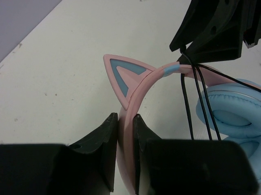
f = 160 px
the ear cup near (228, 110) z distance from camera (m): 0.188
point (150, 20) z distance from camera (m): 0.512
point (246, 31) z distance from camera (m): 0.178
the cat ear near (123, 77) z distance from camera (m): 0.143
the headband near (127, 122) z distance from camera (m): 0.129
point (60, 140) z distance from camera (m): 0.361
